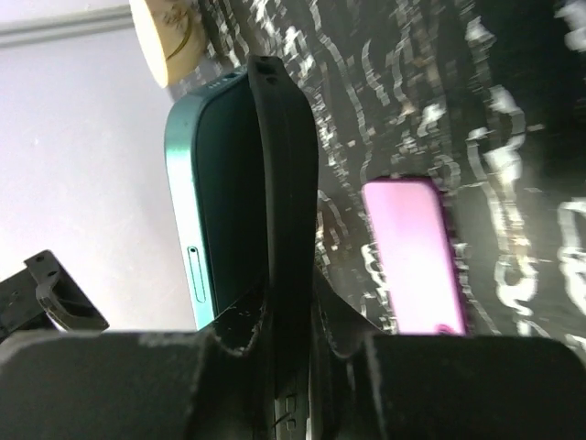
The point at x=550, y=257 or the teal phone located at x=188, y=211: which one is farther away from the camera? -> The point at x=550, y=257.
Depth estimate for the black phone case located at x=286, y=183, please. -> 9.4 cm.
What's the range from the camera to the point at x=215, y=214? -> 11.1 cm.
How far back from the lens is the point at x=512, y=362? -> 3.3 cm.
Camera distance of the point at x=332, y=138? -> 29.6 cm.
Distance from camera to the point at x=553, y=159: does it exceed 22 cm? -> No.
